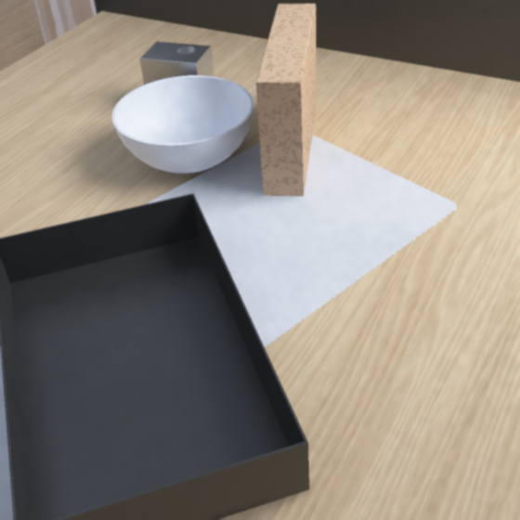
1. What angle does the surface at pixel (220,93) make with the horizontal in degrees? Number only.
73
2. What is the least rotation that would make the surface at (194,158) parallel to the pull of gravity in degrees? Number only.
22
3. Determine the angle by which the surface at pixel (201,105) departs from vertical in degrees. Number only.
30
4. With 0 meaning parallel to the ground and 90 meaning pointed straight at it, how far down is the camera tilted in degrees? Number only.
40
